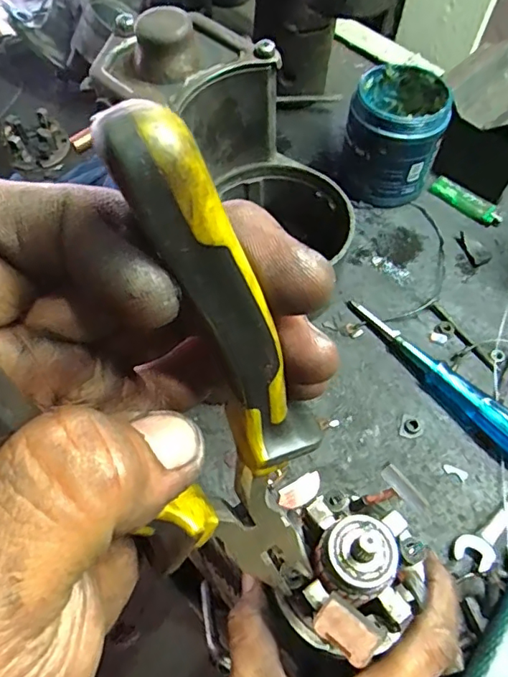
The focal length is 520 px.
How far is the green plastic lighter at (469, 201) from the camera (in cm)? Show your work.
Edge pixels: (431, 183), (501, 222)
Physical span ≈ 8.3 cm
Span in the image = √((501 − 431)² + (222 − 183)²) = 80 px
Distance = focal length × physical span / span in the image = 520 × 8.3 / 80 = 54.0 cm
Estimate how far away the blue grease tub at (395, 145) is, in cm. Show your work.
Edge pixels: (395, 65), (395, 207)
Physical span ≈ 14.3 cm
Span in the image = 207 − 65 = 142 px
Distance = focal length × physical span / span in the image = 520 × 14.3 / 142 = 52.4 cm
